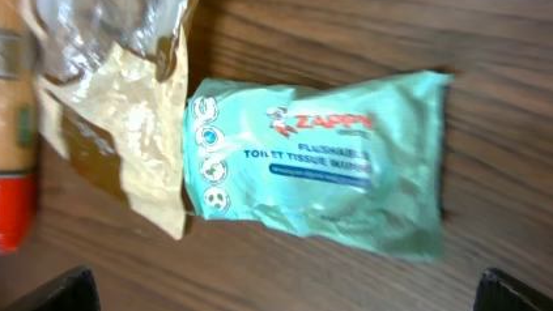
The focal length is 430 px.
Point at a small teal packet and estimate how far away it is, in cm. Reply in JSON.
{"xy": [315, 162], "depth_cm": 18.3}
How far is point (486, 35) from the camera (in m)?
0.16
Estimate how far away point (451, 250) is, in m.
0.19
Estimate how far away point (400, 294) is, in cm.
20.2
